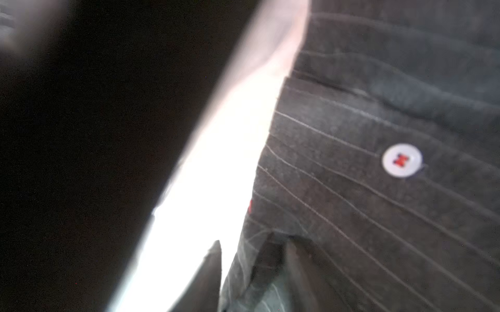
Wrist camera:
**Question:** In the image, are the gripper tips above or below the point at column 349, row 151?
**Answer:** Below.

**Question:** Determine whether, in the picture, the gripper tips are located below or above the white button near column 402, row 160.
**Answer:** Below.

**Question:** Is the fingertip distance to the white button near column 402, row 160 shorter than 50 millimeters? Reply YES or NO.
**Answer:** NO.

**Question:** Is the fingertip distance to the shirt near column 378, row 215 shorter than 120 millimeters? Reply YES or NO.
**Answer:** YES.

